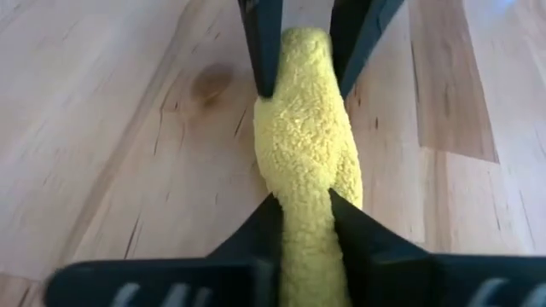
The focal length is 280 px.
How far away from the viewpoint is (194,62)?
0.412 ft

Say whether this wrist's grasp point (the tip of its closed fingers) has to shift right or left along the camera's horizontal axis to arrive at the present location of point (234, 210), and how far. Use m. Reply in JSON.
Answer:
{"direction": "left", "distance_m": 0.026}

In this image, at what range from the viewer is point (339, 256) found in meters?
0.077

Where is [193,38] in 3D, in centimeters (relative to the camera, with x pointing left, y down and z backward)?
(4.0, -5.6, -13.2)

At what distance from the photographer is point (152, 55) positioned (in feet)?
0.407

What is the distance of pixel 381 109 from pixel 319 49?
0.043 meters

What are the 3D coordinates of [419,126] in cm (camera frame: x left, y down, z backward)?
(-6.8, -1.3, -13.1)

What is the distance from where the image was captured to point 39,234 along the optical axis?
0.282ft

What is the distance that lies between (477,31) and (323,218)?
17.2 cm

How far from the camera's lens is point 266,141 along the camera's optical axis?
0.340ft

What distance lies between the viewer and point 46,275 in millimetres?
81

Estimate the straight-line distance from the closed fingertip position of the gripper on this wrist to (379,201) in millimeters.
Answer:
31

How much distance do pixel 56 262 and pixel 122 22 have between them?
0.352ft

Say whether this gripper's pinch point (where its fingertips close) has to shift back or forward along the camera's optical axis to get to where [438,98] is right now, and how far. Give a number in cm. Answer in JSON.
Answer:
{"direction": "forward", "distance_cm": 3.3}

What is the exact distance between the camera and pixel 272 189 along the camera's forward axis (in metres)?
0.096

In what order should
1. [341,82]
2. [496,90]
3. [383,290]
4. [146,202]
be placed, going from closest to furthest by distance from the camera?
[383,290]
[146,202]
[341,82]
[496,90]

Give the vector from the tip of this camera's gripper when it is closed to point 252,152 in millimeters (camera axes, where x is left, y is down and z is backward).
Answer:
(20, -19, -1)

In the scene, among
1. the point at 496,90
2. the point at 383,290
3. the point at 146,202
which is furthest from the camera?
the point at 496,90

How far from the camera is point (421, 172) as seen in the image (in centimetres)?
12.0

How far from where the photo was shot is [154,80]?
0.118 m

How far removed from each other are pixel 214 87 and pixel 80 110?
53mm

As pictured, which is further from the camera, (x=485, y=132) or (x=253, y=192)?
(x=485, y=132)

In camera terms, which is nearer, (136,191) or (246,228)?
(246,228)

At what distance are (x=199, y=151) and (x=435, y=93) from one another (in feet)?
0.401

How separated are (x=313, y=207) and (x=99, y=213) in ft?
0.232

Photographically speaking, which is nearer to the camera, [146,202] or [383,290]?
[383,290]

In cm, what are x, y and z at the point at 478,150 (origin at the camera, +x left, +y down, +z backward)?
(-9.4, -0.2, -12.8)
